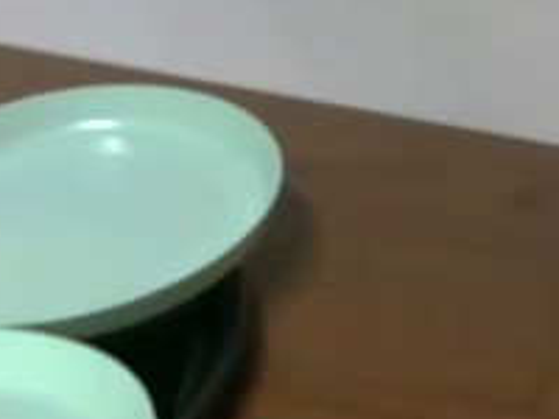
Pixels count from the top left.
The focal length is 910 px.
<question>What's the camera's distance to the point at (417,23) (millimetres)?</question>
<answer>578</answer>
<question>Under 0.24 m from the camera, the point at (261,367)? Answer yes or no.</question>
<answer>no</answer>
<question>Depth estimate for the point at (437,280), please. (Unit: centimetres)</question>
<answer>43.5</answer>
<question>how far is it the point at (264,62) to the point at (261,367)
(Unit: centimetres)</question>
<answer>30.4</answer>
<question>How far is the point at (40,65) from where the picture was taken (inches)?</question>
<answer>25.9</answer>
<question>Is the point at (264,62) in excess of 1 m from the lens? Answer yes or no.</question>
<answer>no</answer>
